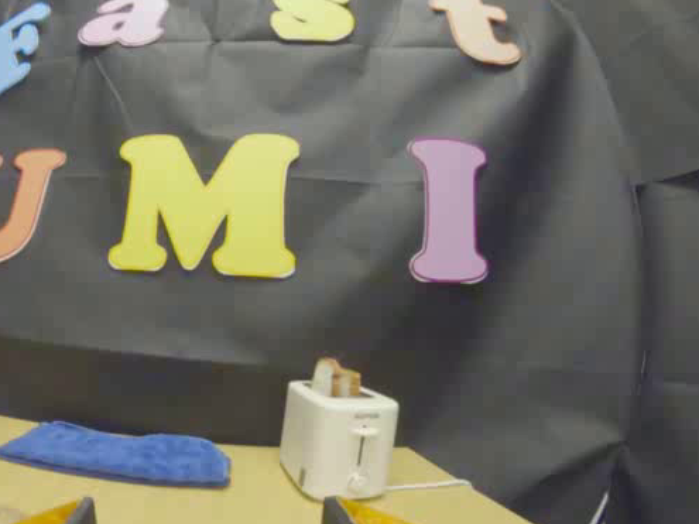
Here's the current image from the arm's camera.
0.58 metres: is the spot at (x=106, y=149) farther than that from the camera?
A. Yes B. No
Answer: A
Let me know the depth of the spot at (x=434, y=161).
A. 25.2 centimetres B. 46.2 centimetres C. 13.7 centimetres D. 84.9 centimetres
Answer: D
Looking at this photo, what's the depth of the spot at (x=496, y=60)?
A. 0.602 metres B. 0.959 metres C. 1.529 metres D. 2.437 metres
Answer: B
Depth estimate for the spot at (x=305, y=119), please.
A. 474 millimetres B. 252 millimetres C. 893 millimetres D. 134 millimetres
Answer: C
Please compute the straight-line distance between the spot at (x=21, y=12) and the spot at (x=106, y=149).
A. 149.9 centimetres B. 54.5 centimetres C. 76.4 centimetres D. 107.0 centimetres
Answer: C
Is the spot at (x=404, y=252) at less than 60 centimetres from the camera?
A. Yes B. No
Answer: B
